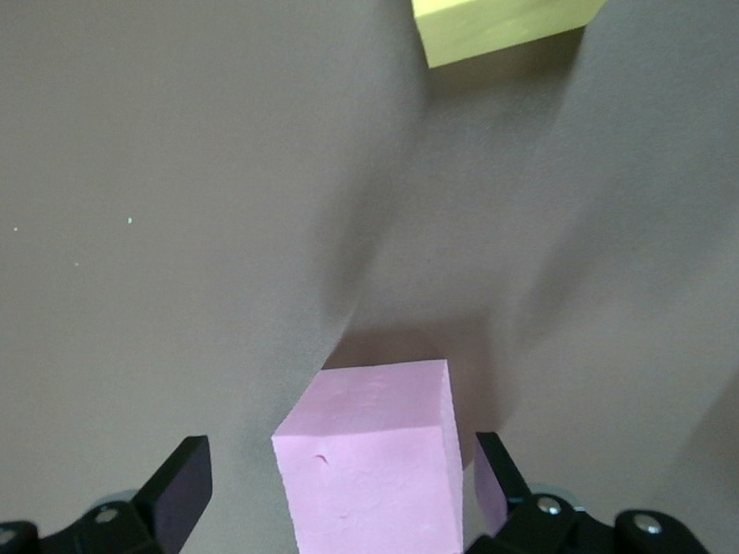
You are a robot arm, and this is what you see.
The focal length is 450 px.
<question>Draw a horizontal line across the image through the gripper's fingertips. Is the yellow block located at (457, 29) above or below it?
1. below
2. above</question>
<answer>2</answer>
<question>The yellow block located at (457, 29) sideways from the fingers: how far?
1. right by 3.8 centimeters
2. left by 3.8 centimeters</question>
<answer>1</answer>
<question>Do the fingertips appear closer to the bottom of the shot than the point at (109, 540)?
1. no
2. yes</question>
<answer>1</answer>
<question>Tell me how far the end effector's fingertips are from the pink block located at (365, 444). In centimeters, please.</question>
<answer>1.1 centimeters</answer>
